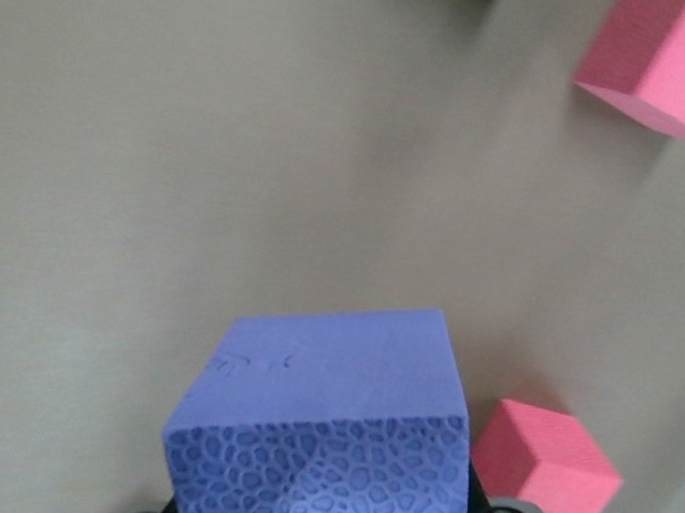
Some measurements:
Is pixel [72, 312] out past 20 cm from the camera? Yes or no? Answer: yes
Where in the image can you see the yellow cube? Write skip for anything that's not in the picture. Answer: skip
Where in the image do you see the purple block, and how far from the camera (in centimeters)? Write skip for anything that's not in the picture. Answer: [321, 462], 11.2 cm
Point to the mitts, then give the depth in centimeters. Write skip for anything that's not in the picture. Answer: skip
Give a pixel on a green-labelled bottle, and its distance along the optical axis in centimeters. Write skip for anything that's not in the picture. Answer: skip
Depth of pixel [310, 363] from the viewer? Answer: 13.7 cm, roughly.
